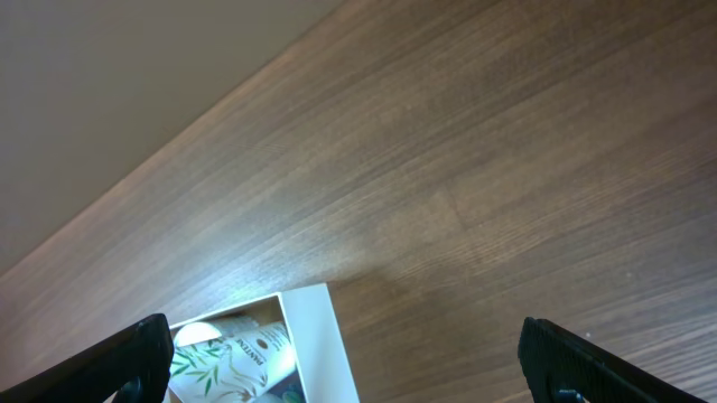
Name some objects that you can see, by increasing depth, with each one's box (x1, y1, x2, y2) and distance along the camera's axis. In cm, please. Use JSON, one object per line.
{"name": "white tube with leaves", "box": [169, 322, 296, 403], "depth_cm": 29.4}
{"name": "white box", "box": [170, 283, 360, 403], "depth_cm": 38.5}

